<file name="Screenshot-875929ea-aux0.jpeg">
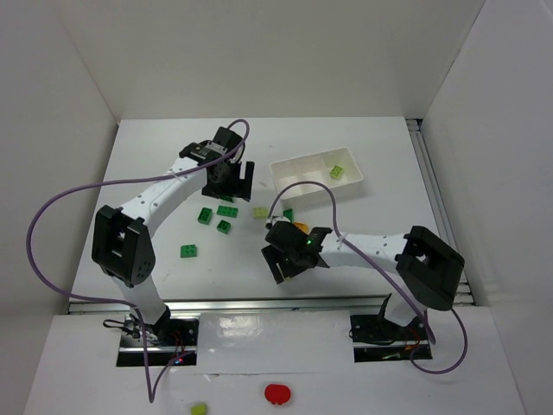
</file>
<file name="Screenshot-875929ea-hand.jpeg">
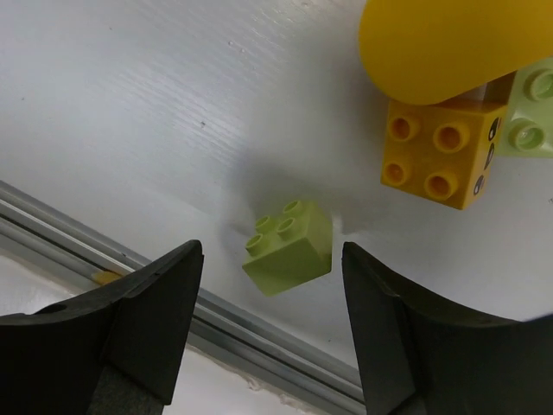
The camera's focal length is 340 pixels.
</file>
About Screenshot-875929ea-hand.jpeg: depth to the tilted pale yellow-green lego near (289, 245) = 12.7 cm
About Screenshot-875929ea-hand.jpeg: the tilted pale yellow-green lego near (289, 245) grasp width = 4.3 cm
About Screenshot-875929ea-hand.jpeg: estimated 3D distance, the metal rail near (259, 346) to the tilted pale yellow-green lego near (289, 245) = 10.5 cm
